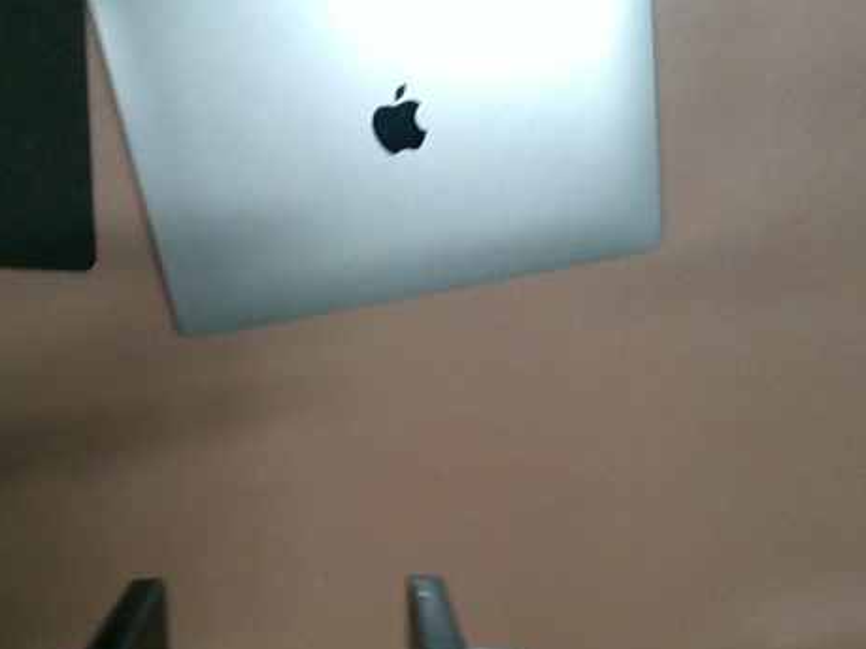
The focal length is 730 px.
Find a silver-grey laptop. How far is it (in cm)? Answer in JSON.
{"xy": [468, 36], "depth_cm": 40.8}
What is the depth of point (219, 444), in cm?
48.6
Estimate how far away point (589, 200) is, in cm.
44.2
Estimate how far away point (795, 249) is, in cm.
46.2
